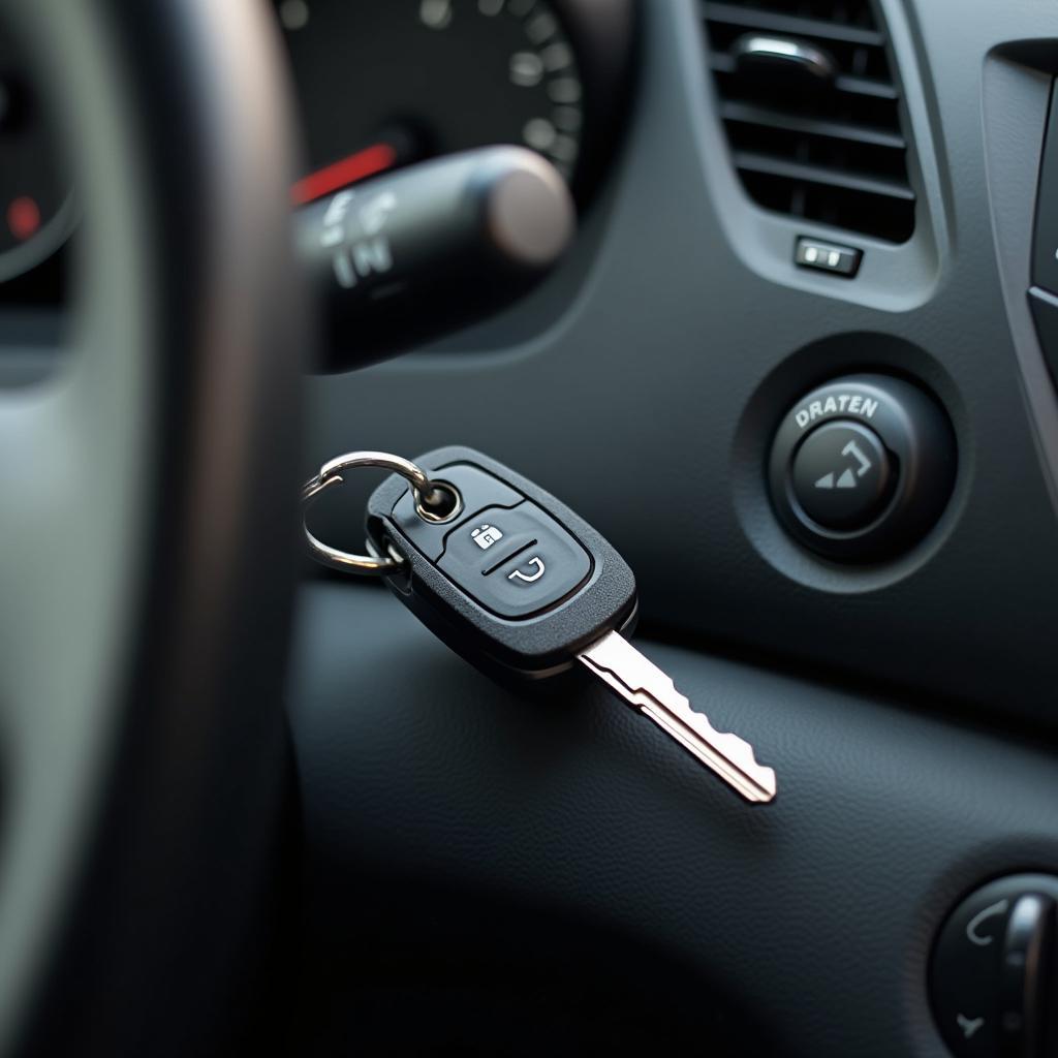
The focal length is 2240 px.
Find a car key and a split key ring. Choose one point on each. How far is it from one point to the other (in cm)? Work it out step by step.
Car key: at (526, 589), depth ≈ 41.5 cm
Split key ring: at (423, 494), depth ≈ 42.7 cm
Offset in the image plane ≈ 2.7 cm
Depth offset = 42.7 - 41.5 = 1.2 cm
Total distance = √(offset in the image plane² + depth offset²) = √(2.7² + 1.2²) = 3.0 cm
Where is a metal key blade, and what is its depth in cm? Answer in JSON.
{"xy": [677, 716], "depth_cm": 40.4}
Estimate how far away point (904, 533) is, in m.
0.43
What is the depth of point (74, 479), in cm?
29.8
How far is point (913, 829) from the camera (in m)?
0.42
